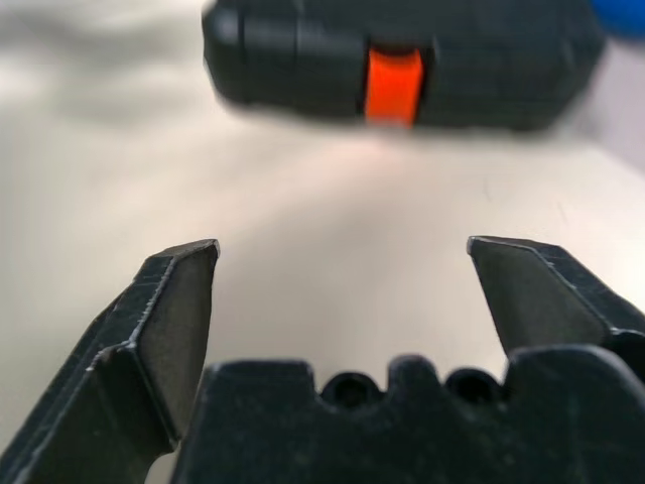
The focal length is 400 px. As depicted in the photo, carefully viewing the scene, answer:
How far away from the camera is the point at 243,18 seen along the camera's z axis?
215 millimetres

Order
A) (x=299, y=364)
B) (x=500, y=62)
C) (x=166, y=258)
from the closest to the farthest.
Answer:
(x=299, y=364)
(x=166, y=258)
(x=500, y=62)

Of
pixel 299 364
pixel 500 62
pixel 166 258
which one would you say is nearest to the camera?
pixel 299 364

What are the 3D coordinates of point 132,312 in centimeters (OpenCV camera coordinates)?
(-2.9, 1.1, 6.3)

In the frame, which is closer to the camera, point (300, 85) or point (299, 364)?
point (299, 364)

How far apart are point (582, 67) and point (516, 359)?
0.730 feet

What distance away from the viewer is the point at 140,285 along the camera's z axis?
69mm

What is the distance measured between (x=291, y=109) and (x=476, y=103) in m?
0.104

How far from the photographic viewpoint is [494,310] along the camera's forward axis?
0.310 ft

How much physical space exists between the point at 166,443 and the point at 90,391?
0.020 m

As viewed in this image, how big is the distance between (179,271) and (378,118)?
0.182m

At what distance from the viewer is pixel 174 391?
67mm

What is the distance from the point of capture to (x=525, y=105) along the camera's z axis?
21.9cm

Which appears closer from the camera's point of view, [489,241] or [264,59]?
[489,241]

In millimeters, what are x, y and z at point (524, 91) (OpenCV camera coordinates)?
(113, -82, 215)

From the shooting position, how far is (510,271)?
85 millimetres

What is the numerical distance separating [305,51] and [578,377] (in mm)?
207

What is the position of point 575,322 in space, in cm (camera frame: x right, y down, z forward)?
(4.2, 1.3, 6.4)

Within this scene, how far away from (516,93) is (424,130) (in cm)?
5.3

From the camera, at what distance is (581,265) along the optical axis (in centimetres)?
7.1

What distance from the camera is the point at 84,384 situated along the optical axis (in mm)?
52

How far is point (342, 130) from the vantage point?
24.3cm
